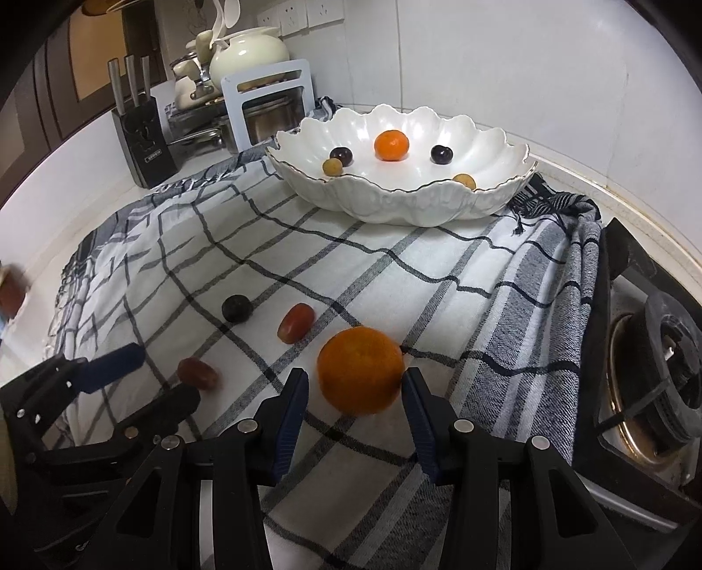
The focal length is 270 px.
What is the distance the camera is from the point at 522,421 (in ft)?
0.34

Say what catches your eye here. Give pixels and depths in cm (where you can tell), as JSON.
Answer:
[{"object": "large orange", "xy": [360, 371], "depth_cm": 11.8}, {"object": "gas stove burner", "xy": [650, 364]}, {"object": "knife block", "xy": [141, 149]}, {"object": "white scalloped bowl", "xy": [395, 206], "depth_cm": 17.9}]

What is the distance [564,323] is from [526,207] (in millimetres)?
180

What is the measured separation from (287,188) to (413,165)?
16.2cm

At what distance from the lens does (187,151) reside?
582 millimetres

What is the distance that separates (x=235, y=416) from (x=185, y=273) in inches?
6.13

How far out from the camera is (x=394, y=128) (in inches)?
13.05

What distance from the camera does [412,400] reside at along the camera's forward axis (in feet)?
0.32

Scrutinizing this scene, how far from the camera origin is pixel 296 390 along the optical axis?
10.1 centimetres

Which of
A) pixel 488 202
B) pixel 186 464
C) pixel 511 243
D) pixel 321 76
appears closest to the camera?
pixel 186 464

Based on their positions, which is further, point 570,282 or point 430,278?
point 430,278

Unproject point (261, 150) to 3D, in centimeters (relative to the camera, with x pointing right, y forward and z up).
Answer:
(-15.2, 37.2, 24.6)

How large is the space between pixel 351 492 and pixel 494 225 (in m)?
0.24

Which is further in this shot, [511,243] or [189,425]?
[511,243]

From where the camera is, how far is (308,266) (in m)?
0.21

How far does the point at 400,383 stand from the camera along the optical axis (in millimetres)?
123

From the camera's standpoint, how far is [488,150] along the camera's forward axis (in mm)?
274

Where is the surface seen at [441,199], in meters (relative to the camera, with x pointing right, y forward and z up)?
(0.057, 0.164, 0.068)
